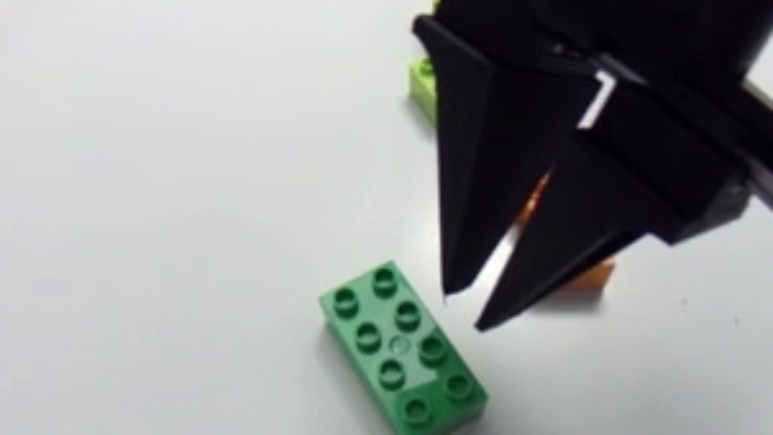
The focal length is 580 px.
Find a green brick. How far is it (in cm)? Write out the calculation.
Pixel: (428, 395)
Endpoints: (354, 280), (451, 431)
Apparent size = √((451 - 354)² + (431 - 280)²) = 179 px
Real size ≈ 6.4 cm
Distance from the camera = focal length · real size / apparent size = 580 · 6.4 / 179 = 20.7 cm
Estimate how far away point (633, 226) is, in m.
0.108
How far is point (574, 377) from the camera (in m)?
0.213
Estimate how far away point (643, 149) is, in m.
0.105
